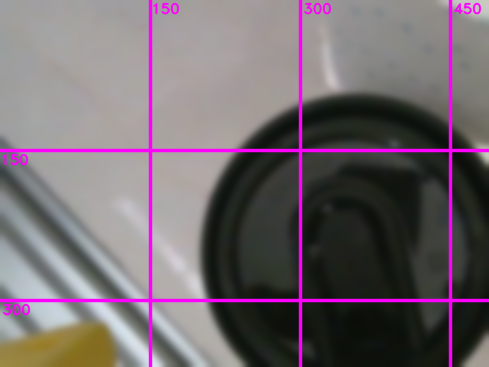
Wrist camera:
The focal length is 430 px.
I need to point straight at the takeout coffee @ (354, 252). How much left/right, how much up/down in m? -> right 0.011 m, up 0.008 m
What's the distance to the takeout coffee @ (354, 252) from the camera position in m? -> 0.111 m
